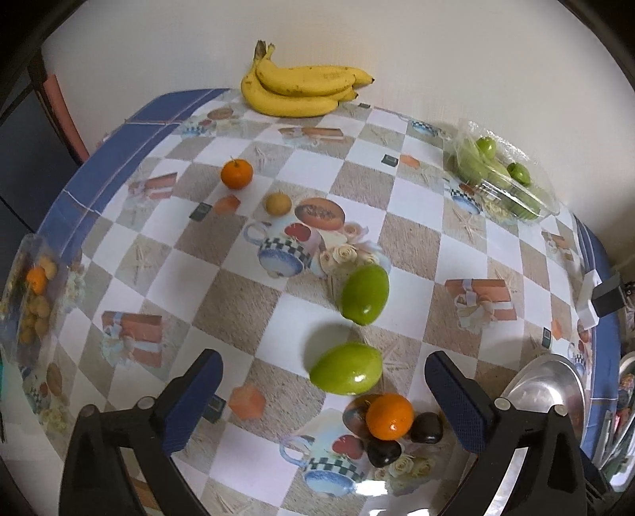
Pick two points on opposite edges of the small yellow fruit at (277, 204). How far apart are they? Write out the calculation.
True size ≈ 2.7 cm
Endpoints: (264, 204), (291, 204)
Size in the image = 291 - 264 = 27 px
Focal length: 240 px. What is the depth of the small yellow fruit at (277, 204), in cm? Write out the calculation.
Depth = focal length · true size / size in the image = 240 · 2.7 / 27 = 24.0 cm
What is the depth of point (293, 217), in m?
0.245
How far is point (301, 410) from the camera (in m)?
0.174
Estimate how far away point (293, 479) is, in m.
0.148
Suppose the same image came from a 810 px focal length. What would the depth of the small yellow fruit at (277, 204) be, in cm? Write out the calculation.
Depth = focal length · true size / size in the image = 810 · 2.7 / 27 = 81.0 cm
